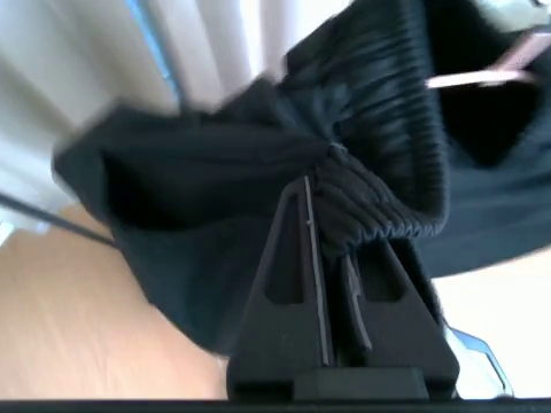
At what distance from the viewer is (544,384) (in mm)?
1111

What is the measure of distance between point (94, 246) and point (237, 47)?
31.08 inches

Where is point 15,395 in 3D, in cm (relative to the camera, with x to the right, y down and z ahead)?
(-76.1, 55.4, 112.7)

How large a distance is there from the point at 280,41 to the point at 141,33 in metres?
0.46

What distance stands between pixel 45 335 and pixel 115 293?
0.24 metres

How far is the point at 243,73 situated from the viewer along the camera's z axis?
1101 millimetres

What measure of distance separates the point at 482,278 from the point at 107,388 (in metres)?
1.22

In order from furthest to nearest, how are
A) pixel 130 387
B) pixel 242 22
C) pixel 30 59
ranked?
pixel 130 387 > pixel 242 22 > pixel 30 59

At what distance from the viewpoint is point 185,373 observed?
113.6 centimetres

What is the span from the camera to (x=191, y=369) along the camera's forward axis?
1.14 m

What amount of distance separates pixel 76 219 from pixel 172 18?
0.81 metres

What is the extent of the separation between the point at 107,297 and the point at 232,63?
0.82 metres

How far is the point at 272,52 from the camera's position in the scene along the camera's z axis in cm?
116.3

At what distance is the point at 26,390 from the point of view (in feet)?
3.71

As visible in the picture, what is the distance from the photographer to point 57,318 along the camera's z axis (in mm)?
1197

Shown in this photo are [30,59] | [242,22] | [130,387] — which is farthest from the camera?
[130,387]

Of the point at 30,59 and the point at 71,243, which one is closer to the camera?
the point at 30,59

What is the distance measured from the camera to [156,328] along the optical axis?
1179 millimetres

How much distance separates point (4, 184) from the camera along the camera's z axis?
1048 millimetres

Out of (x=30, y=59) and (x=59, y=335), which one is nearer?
(x=30, y=59)

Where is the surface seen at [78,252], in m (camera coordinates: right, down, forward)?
(-0.646, 0.153, 1.260)

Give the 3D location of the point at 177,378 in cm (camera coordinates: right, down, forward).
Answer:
(-29.2, 51.4, 113.1)

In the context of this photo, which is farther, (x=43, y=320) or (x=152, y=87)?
(x=43, y=320)
